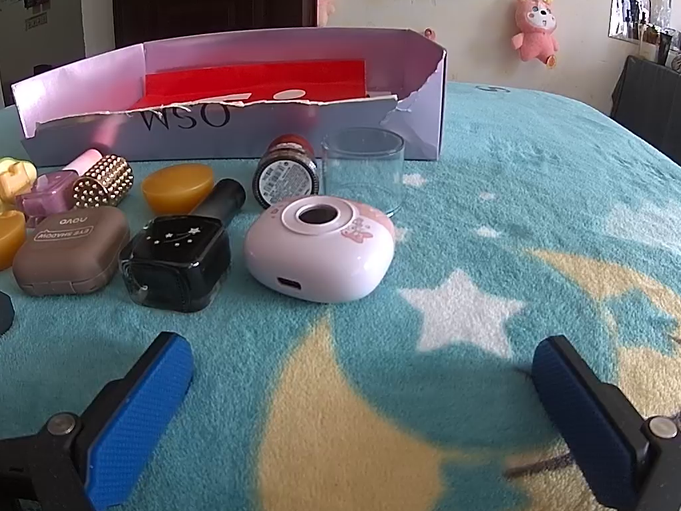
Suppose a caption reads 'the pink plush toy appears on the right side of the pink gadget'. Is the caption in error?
no

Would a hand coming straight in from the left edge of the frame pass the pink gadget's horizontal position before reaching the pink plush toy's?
yes

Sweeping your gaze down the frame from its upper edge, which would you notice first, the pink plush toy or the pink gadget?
the pink plush toy

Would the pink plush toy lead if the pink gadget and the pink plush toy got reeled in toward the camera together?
no

